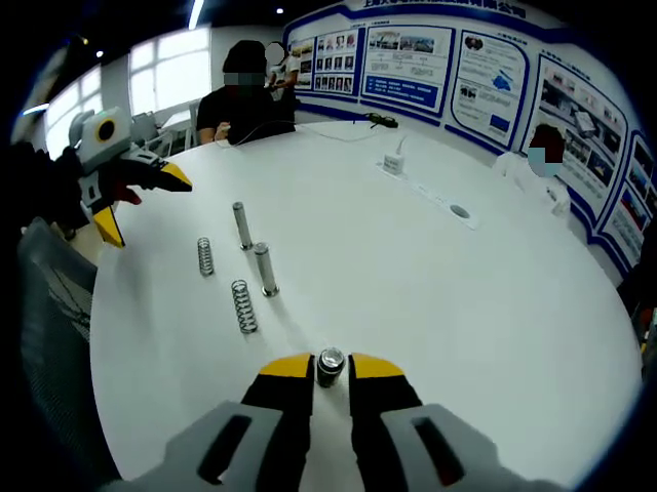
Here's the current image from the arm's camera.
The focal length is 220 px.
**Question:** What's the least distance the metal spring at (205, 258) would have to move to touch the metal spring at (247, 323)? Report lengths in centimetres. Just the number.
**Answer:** 3.1

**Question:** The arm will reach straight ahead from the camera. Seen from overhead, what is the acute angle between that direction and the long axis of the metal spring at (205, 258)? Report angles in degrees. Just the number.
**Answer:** 33

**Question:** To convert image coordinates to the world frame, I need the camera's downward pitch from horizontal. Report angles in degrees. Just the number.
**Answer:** 43

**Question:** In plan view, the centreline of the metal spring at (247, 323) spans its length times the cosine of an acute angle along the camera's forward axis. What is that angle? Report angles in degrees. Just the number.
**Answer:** 28

